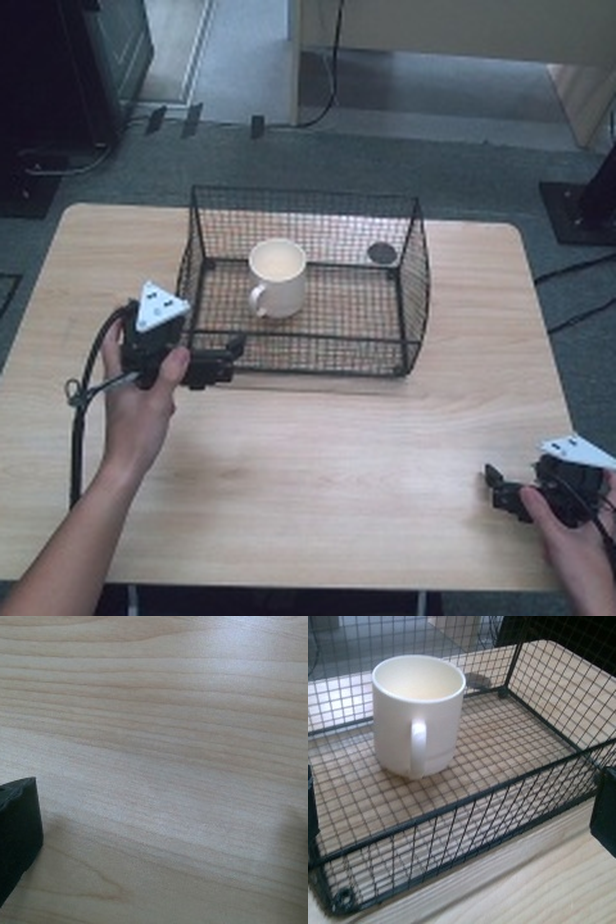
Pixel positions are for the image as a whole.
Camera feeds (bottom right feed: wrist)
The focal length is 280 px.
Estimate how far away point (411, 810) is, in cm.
26.9
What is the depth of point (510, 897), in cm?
22.3
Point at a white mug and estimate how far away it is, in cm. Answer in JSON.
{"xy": [420, 713], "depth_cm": 21.6}
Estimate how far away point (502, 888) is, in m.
0.228
